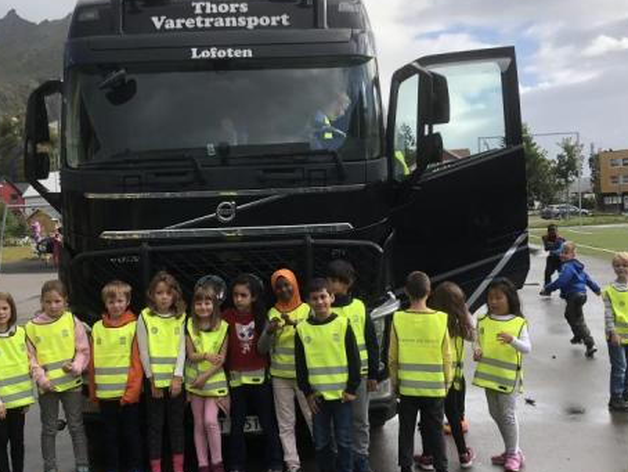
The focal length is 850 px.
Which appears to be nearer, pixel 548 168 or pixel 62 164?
pixel 62 164

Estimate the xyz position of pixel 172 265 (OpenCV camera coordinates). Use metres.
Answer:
(-0.96, 0.20, 5.69)

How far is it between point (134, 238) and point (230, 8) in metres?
1.87

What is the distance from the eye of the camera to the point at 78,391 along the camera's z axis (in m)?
5.70

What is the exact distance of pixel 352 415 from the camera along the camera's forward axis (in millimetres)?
5620

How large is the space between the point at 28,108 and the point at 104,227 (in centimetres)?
126

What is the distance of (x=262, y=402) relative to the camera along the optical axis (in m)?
5.84

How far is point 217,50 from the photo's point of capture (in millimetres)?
6044

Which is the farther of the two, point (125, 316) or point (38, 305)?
point (38, 305)

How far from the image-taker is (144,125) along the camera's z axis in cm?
587

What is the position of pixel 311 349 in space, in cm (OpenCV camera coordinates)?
(-2, 72, 541)

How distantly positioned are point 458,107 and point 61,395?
12.5 feet

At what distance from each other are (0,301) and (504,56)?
4399 mm

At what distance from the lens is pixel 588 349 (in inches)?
419

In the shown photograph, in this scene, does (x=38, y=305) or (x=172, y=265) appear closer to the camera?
(x=172, y=265)

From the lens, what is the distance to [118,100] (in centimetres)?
591

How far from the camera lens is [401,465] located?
5.63m

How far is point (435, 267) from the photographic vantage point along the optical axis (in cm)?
678

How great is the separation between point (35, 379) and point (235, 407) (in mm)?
1372

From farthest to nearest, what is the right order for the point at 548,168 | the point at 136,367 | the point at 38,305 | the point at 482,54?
the point at 548,168, the point at 38,305, the point at 482,54, the point at 136,367

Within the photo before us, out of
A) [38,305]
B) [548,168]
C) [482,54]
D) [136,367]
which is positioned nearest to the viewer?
[136,367]

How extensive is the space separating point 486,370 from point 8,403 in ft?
10.7

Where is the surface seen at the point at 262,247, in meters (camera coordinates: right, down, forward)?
(-0.35, 0.07, 5.67)
